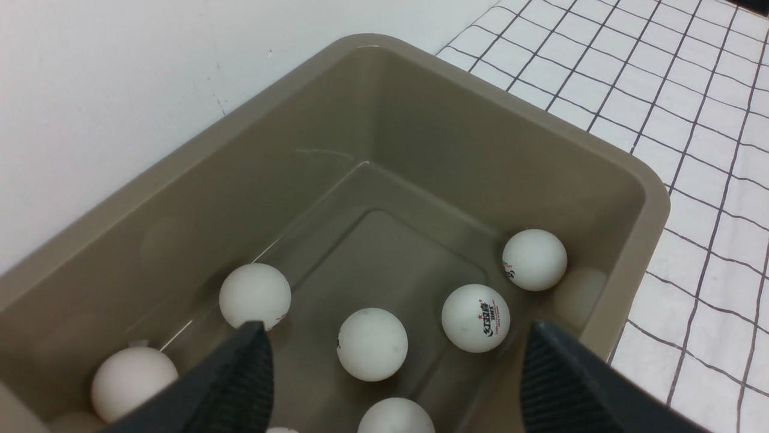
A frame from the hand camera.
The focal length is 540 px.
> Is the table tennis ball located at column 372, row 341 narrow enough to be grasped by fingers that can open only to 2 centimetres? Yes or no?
No
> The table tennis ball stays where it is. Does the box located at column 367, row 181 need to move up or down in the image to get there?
Down
